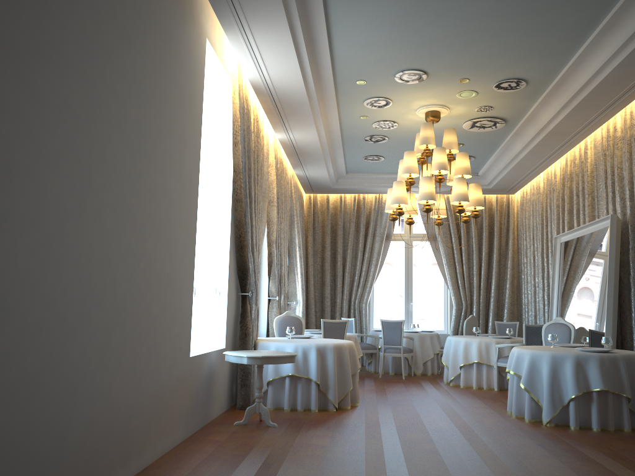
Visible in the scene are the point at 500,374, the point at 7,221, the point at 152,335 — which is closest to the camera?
the point at 7,221

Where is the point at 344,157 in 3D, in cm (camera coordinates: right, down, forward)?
(55, -162, 1111)

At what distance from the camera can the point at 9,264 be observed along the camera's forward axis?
2612 millimetres

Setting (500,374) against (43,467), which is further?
(500,374)

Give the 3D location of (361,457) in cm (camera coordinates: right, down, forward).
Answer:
(37, 188, 471)

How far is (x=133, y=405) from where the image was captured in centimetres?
404

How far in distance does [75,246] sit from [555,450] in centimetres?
451

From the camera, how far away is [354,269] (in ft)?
43.2

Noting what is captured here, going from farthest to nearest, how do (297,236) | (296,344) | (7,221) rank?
(297,236)
(296,344)
(7,221)

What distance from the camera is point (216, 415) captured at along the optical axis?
20.7 ft

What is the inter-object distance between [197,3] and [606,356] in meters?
5.80

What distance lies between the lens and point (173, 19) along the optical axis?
4.79 meters

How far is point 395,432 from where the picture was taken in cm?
574

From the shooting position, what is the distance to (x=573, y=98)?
7.30 meters

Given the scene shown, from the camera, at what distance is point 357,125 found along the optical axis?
9.17 metres

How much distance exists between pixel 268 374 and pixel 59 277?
13.7 feet

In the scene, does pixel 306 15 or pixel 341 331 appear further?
pixel 341 331

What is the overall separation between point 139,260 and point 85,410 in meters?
1.18

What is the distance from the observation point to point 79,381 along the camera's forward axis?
10.7 ft

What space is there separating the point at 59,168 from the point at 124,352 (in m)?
1.46

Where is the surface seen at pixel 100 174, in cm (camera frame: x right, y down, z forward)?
(-138, -40, 349)

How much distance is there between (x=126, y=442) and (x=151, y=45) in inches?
118

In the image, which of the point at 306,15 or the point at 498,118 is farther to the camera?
the point at 498,118
